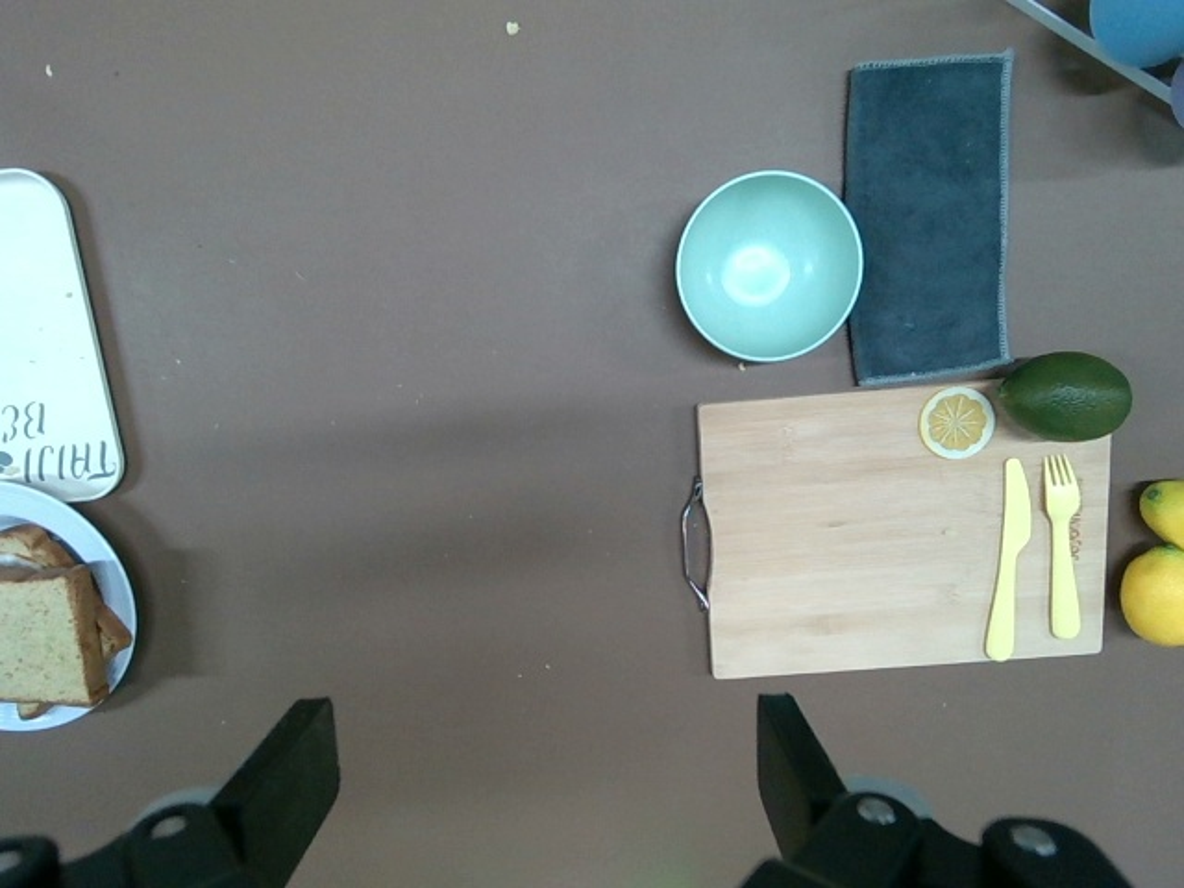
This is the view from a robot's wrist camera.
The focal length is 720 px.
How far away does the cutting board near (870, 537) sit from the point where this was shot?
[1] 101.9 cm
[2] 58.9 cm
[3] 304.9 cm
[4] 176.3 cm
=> [2]
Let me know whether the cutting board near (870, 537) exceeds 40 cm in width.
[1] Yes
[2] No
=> [2]
